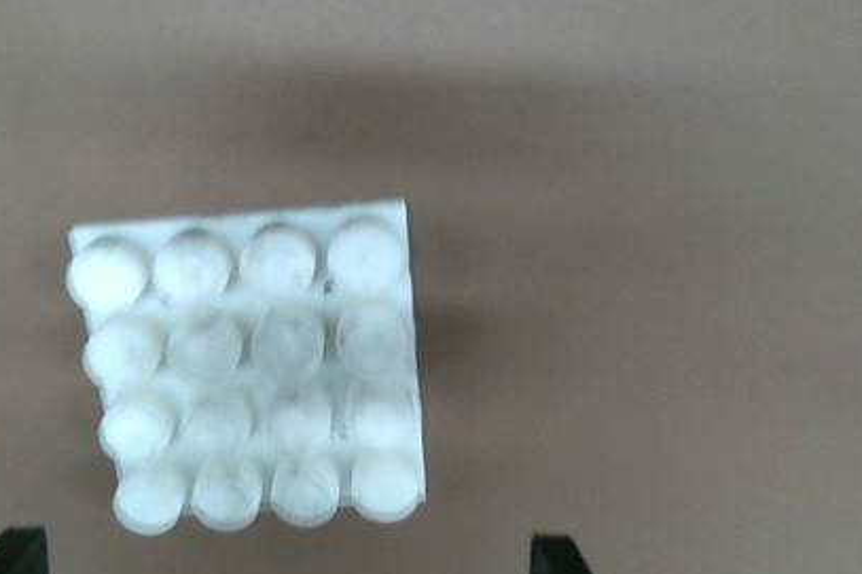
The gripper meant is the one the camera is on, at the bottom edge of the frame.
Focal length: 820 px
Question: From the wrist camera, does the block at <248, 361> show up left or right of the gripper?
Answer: left

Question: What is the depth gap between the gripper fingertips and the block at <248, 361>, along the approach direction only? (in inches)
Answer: 6.4

